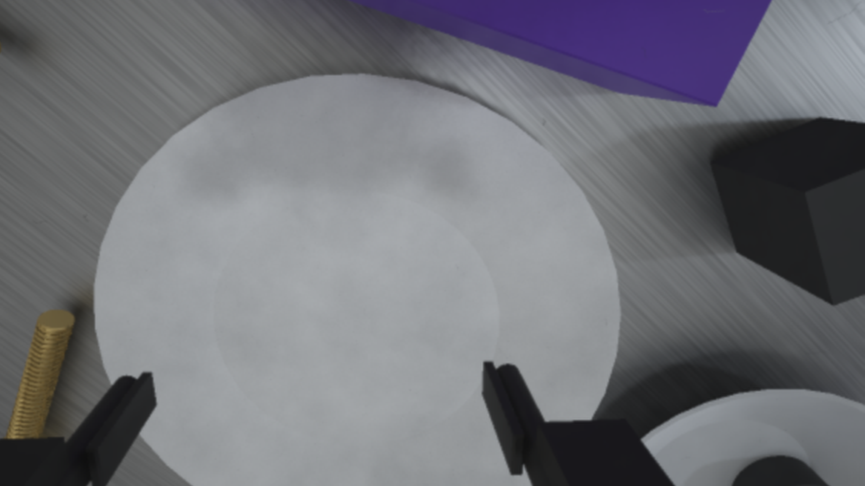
How far does the arm still need to advance before the fingertips are even with the plate near (353, 302)? No need to be exact.

111 mm

In the wrist camera, up or down from the end effector centerline, how far is the plate near (758, 436)? No need to be exact.

down: 115 mm

After a 70 mm push forward along its pointing axis, is the end effector still shy of the bolt near (40, 374)?

yes

What's the straight-line gap from fingertip to the cube near (801, 206)? No need to be exact.

183 mm

